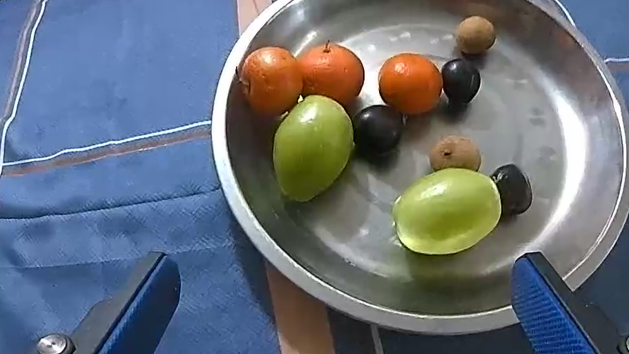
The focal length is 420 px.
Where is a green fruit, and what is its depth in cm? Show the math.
Position in the image: (311, 154)
Opposite edges: (277, 181), (346, 112)
Size in pixels = √((346 − 277)² + (181 − 112)²) = 98 px
Actual size ≈ 4.8 cm
Distance from the camera = focal length × actual size / size in pixels = 420 × 4.8 / 98 = 20.6 cm
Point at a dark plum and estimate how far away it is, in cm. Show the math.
Position in the image: (380, 126)
Opposite edges: (377, 104), (381, 157)
Size in pixels = √((381 − 377)² + (157 − 104)²) = 53 px
Actual size ≈ 2.8 cm
Distance from the camera = focal length × actual size / size in pixels = 420 × 2.8 / 53 = 22.2 cm
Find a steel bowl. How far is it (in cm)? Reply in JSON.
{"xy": [549, 110], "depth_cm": 24.9}
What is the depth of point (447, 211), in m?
0.183
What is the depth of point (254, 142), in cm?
22.6
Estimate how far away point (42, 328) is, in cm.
18.0
